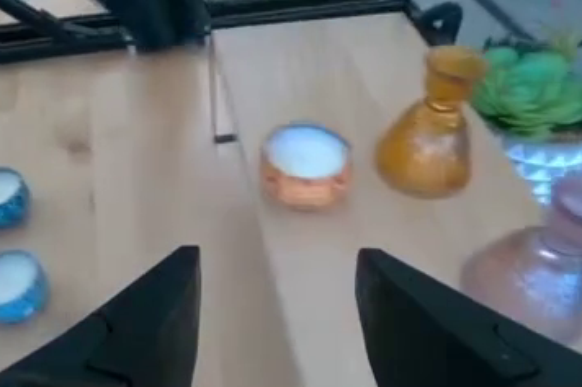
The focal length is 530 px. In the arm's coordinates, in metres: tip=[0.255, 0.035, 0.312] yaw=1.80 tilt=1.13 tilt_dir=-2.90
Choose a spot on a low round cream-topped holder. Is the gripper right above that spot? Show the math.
Low round cream-topped holder: pixel (303, 165)
Going straight down, the gripper lands: below the image
Error right in the image ≈ 0.030 m
Error up in the image ≈ 0.190 m
Image right, in the arm's axes = (cos(yaw), sin(yaw)) = (cos(1.80), sin(1.80)) = (-0.227, 0.974)
Image up, in the arm's axes = (-sin(yaw), cos(yaw)) = (-0.974, -0.227)
Move = error right * image right + error up * image up = 0.030 * (-0.227, 0.974) + 0.190 * (-0.974, -0.227) = (-0.192, -0.014) m
New position = tip + move = (0.255, 0.035) + (-0.192, -0.014) = (0.063, 0.021) m
Distance to move = sqrt((-0.192)^2 + (-0.014)^2) = 0.193 m
Lined up (within 0.02 m)? 0.193 >= 0.02, so no
